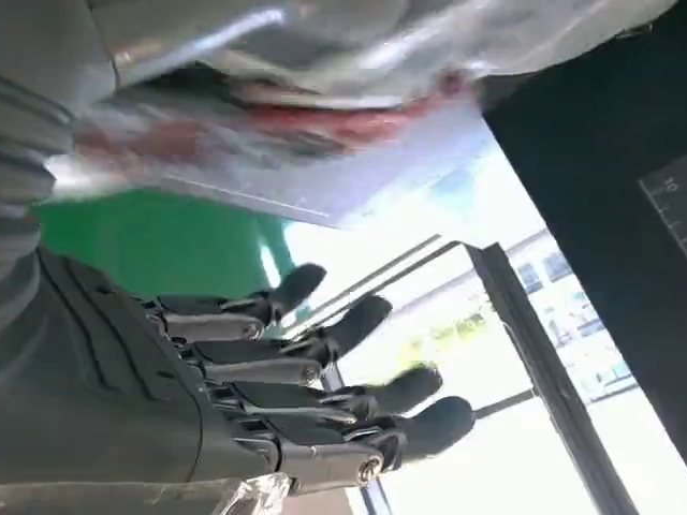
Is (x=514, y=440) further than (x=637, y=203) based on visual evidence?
Yes

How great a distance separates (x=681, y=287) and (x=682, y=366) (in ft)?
0.142

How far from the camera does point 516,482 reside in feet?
9.057

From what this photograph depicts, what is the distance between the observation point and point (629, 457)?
2.465 meters

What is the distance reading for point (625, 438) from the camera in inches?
98.06

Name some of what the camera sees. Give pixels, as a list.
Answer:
- parcel (334,97)

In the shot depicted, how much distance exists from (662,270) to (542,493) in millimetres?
2964

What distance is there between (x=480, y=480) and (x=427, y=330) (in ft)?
3.259

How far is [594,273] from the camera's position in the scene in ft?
0.904

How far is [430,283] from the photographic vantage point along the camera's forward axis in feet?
10.644

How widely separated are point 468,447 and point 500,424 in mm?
266

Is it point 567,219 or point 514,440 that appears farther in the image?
point 514,440

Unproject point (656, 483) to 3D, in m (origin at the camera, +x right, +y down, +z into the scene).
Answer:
(1.666, 1.204, 2.382)

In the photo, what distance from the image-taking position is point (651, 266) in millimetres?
258

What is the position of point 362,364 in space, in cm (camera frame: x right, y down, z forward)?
(14.1, 78.7, 341.9)

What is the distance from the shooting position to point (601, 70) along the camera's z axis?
0.290 metres

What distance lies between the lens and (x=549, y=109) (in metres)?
0.304

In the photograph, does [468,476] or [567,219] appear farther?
[468,476]
